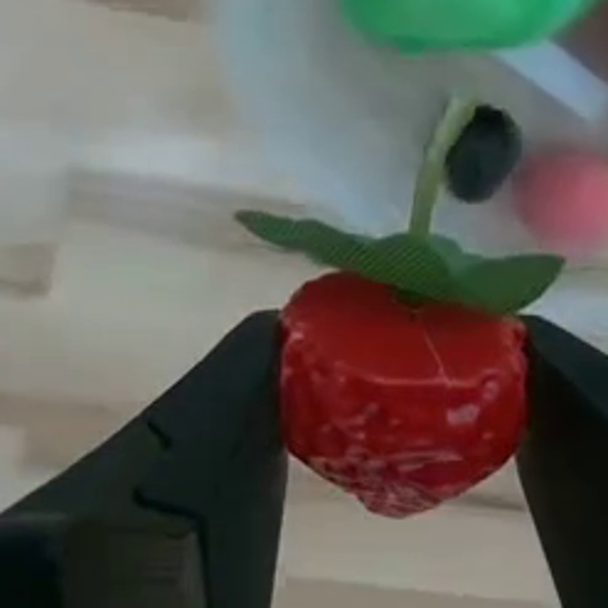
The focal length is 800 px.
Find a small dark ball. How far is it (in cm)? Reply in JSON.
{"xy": [483, 153], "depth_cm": 22.1}
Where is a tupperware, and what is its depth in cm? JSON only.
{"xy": [340, 99], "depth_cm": 23.5}
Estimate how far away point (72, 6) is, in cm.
21.8
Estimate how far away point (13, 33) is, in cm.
21.8
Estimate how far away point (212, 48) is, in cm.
22.6
